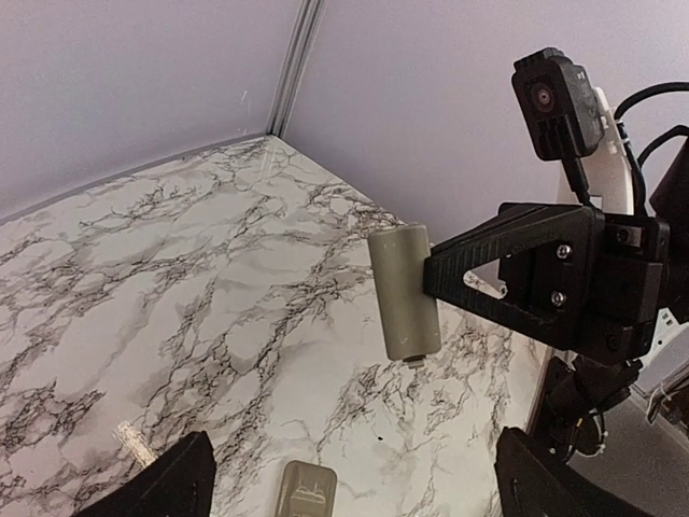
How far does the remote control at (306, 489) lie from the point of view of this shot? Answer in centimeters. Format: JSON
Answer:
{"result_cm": 27.3}
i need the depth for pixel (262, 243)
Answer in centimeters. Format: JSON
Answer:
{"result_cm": 50.5}
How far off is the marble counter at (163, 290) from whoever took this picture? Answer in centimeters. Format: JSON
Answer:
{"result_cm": 39.3}
